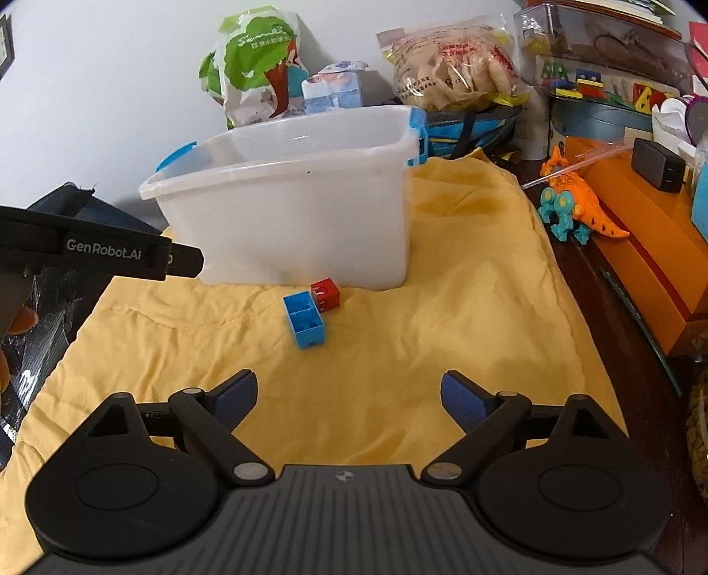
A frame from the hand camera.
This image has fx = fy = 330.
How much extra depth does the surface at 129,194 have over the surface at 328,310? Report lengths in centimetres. Around 59.2cm.
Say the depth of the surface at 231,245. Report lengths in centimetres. Around 30.4cm.
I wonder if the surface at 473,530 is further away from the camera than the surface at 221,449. No.
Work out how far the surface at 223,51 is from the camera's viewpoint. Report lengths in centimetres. Around 47.2cm.
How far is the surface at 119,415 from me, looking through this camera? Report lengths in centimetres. Around 7.1cm.
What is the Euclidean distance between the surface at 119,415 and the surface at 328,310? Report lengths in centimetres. Around 23.1cm.
